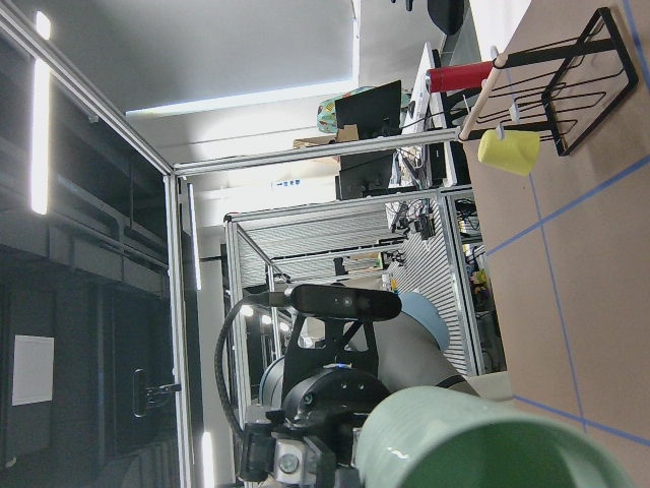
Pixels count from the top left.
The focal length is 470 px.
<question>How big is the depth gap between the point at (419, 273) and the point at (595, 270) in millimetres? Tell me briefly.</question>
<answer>Around 1976 millimeters, I think.</answer>
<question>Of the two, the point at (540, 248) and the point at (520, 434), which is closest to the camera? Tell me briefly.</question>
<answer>It looks like the point at (520, 434) is nearer.</answer>
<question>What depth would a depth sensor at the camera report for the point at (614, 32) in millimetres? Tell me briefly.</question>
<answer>It's 661 millimeters away.</answer>
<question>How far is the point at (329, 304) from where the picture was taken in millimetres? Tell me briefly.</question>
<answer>It's 333 millimeters away.</answer>
